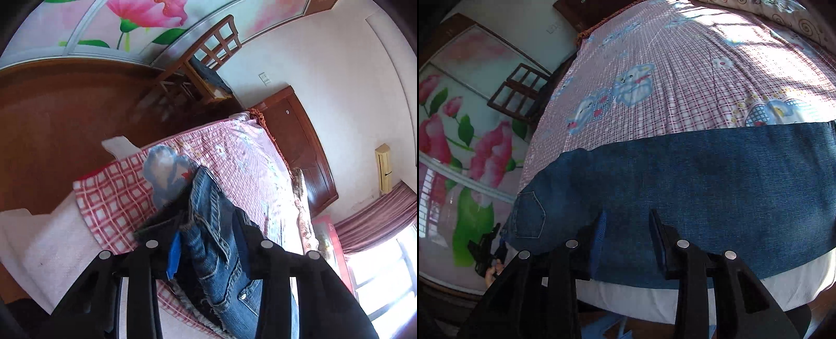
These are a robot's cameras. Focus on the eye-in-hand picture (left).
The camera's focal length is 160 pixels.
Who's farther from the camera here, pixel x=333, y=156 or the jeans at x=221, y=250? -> pixel x=333, y=156
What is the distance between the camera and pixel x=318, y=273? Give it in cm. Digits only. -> 4.9
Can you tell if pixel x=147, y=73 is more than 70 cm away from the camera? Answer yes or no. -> Yes
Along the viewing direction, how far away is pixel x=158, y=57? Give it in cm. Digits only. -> 105.4
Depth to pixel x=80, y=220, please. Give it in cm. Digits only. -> 9.2
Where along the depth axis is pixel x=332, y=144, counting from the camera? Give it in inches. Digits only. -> 65.9
